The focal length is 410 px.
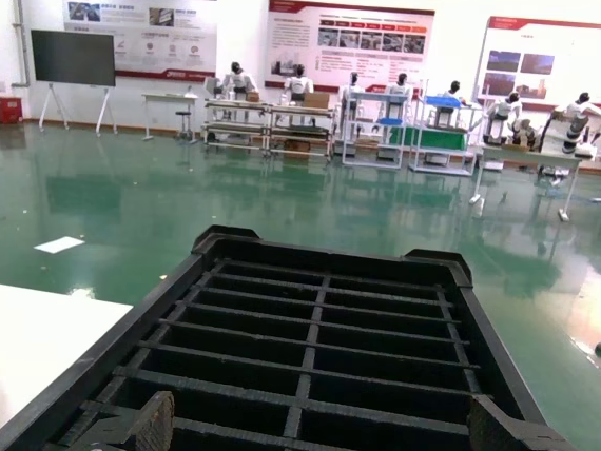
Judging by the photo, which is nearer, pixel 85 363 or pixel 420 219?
pixel 85 363

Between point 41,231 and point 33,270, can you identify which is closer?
point 33,270

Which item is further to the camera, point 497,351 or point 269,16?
point 269,16

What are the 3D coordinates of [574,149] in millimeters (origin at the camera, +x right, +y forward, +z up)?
(2781, 4198, 779)

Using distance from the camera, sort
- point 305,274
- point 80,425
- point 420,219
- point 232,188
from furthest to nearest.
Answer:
1. point 232,188
2. point 420,219
3. point 305,274
4. point 80,425

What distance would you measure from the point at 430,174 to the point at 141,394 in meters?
5.935

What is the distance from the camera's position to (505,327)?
2.212 m

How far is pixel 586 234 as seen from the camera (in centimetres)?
389.2

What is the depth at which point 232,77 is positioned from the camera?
20.033ft

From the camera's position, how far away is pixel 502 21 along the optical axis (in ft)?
18.292

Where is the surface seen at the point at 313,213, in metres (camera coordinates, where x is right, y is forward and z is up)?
(0.117, 3.717, 0.109)

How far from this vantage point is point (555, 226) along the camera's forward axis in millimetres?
4018

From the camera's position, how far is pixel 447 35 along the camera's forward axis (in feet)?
18.931

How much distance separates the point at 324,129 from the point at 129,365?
18.855ft

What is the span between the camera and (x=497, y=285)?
8.873 ft

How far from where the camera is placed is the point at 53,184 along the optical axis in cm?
393.9

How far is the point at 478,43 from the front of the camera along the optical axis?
5.727 metres

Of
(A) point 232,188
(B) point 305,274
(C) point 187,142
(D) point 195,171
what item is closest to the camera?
(B) point 305,274

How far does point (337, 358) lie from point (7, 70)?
784.0cm

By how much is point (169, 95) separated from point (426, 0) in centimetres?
398.9

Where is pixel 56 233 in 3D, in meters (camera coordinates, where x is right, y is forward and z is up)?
(-1.697, 2.830, -0.054)

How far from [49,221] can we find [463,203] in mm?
3965

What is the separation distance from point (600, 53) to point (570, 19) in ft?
1.961
